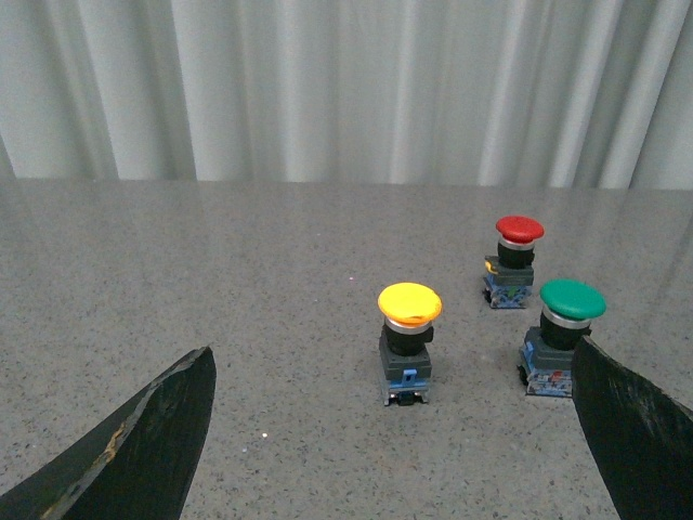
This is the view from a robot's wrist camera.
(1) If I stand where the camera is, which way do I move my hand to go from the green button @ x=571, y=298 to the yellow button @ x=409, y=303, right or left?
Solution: left
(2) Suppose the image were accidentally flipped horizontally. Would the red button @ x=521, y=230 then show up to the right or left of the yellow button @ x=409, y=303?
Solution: left
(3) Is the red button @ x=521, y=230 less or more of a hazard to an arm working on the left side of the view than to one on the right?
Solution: less
